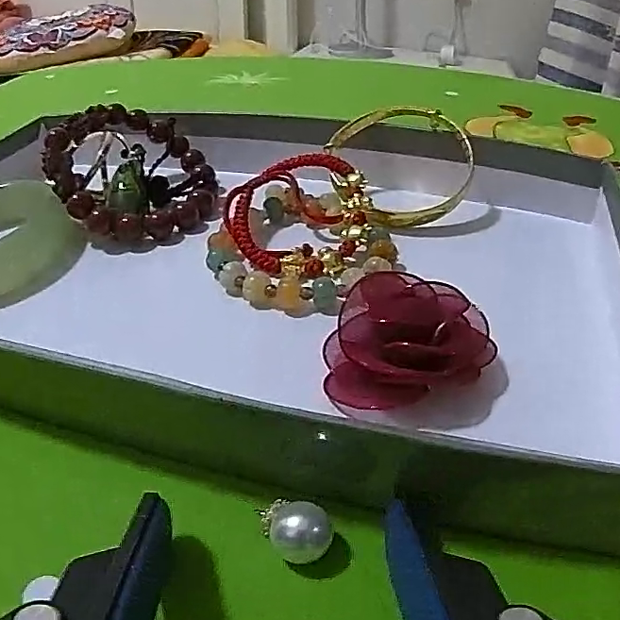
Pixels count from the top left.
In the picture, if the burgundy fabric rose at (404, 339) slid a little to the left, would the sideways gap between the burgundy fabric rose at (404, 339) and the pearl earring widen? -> no
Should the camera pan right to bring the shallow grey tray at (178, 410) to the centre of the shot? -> no
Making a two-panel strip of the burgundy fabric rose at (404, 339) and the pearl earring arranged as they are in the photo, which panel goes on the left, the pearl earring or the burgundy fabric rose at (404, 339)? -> the pearl earring
